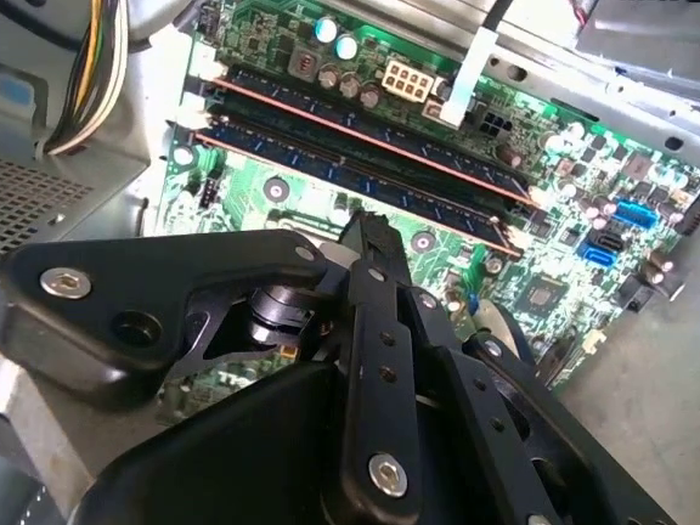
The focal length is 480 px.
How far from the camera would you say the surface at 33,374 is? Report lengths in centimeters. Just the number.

6.6

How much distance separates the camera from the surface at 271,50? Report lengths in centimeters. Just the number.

19.4

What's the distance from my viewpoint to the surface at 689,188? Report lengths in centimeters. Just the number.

22.2

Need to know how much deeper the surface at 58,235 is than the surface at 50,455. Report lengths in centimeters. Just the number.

9.6

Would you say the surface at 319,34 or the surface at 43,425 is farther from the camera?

surface at 319,34

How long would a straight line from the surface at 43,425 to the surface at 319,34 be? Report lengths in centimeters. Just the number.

16.5

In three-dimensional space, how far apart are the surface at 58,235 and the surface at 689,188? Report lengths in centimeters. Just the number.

26.5

